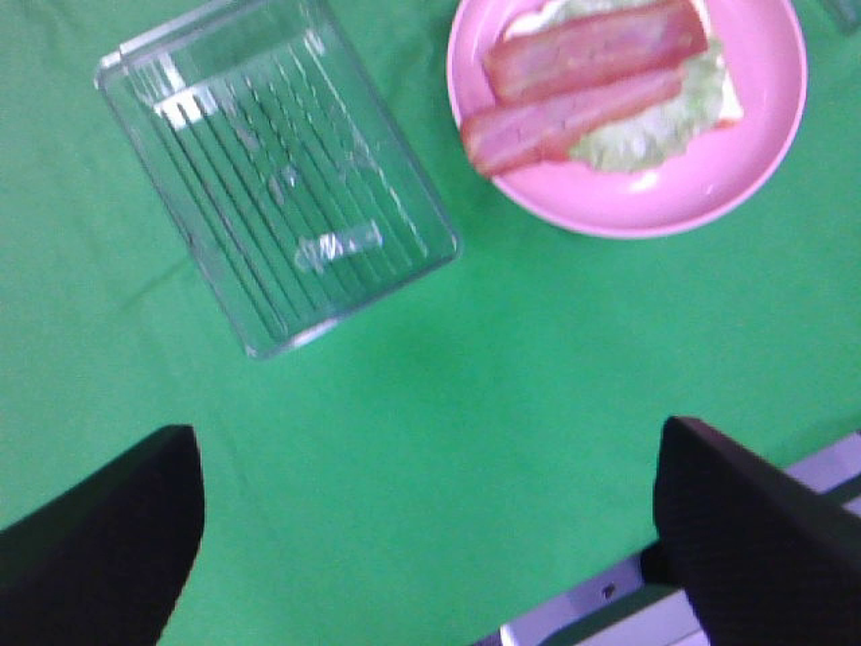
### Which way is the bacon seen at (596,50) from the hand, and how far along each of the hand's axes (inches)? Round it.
right: 4 inches, up: 3 inches and forward: 12 inches

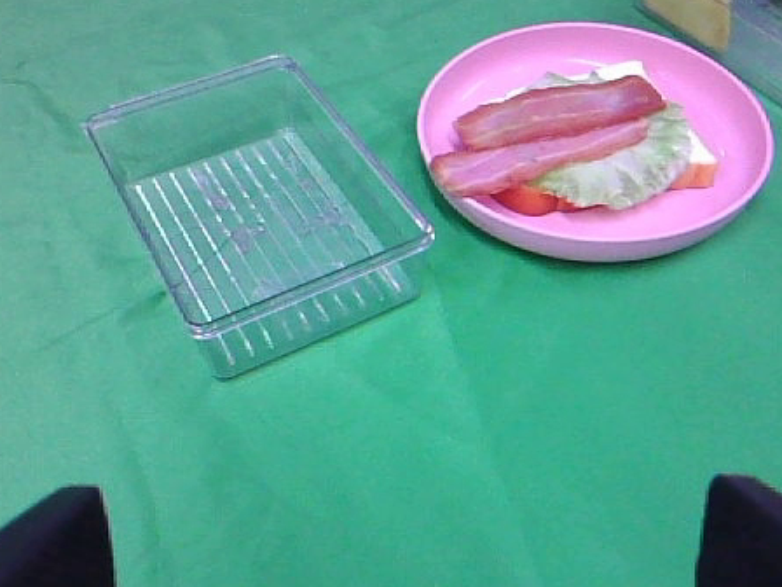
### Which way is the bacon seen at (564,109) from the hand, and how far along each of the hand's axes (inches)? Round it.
right: 4 inches, up: 0 inches and forward: 17 inches

